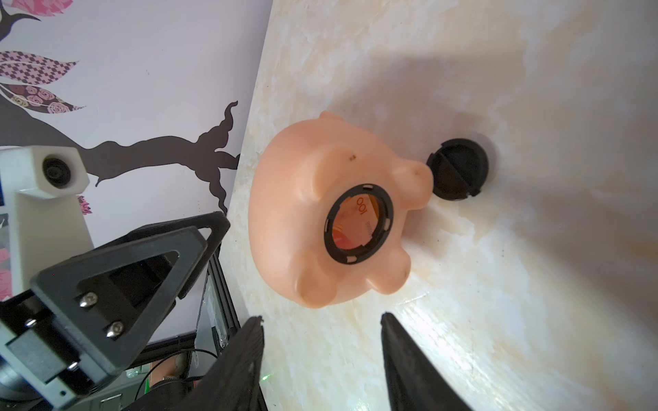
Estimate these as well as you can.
Query: The spot at pixel column 351, row 370 is how far from the camera?
Options: 0.202 m | 0.425 m
Result: 0.202 m
Query: Taking 0.057 m as the threshold, is the spot at pixel column 457, row 273 beyond it from the camera?
Options: Yes | No
Result: Yes
Query: Find the distance between the spot at pixel column 296, row 383 and the camera.
Options: 0.264 m | 0.125 m | 1.179 m | 0.558 m
Result: 0.264 m
Query: Checking: how far is the spot at pixel column 181, row 278 from my camera right now?
Options: 0.301 m | 0.649 m | 0.140 m
Result: 0.140 m
Query: Can you tell how far the spot at pixel column 99, row 336 is from the camera?
Options: 0.252 m | 0.125 m | 0.506 m | 1.018 m
Result: 0.125 m
Query: How far is the spot at pixel column 290, row 75 from where the picture was taken?
Options: 1.328 m | 0.649 m | 0.155 m | 0.317 m
Result: 0.317 m
Query: What's the camera depth reading for the spot at pixel column 135, row 62?
Options: 0.365 m | 0.258 m
Result: 0.365 m
